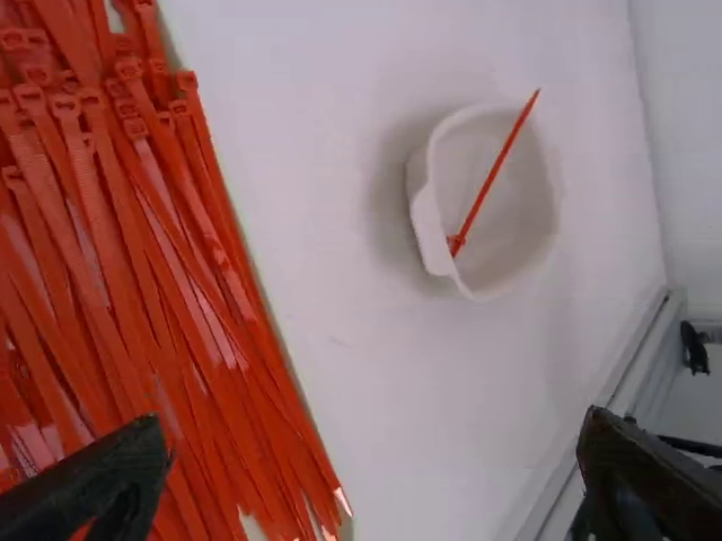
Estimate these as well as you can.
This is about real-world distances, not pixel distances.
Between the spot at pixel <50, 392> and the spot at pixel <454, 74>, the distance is 369 mm.
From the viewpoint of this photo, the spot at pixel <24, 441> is 163 mm away.
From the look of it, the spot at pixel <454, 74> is 387 mm from the camera.
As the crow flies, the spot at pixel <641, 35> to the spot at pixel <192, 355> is 927 mm.
